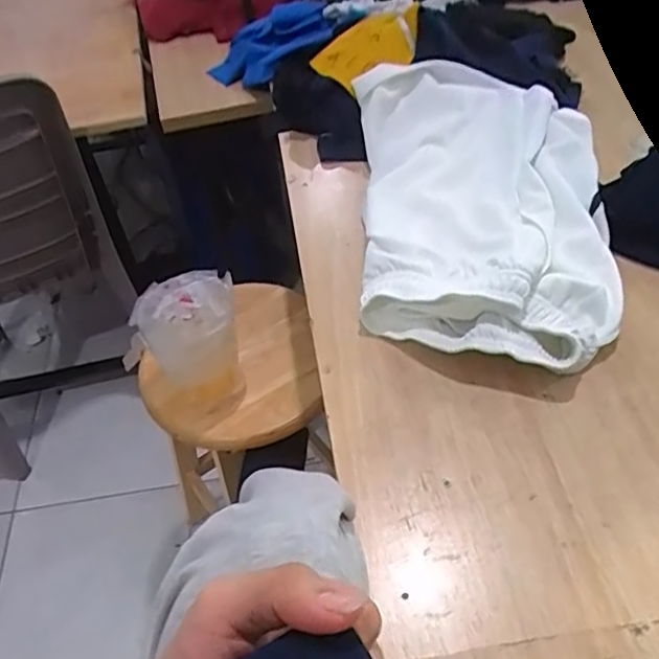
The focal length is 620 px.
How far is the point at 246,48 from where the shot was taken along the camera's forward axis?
115.6cm

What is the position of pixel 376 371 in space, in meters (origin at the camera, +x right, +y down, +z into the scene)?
(0.046, 0.042, 0.615)

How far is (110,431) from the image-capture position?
5.248ft

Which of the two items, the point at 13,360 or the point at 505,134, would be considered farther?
the point at 13,360

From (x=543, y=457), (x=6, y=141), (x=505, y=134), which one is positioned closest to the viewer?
(x=543, y=457)

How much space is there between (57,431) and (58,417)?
7.9 centimetres

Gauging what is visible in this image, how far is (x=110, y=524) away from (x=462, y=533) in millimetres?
1211

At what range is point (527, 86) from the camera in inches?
34.12

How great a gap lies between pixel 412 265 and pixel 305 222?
187mm

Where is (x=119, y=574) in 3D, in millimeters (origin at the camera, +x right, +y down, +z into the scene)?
(-496, 580, 1463)

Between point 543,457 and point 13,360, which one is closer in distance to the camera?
point 543,457

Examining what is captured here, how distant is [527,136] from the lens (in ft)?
2.567

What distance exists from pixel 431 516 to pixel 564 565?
0.347 feet

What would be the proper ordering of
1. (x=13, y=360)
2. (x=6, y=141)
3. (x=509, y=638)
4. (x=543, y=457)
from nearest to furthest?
(x=509, y=638) < (x=543, y=457) < (x=6, y=141) < (x=13, y=360)

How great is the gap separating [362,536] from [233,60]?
0.995m

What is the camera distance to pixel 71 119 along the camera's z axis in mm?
1218

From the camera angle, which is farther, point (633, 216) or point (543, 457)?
point (633, 216)

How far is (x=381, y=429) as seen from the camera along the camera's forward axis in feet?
1.877

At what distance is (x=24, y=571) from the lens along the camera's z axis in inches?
57.19

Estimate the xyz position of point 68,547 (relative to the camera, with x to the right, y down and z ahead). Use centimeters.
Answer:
(-62.4, 52.1, 147.9)

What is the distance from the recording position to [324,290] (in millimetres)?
700

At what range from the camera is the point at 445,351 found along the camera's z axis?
23.70 inches

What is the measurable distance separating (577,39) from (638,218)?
0.561 metres
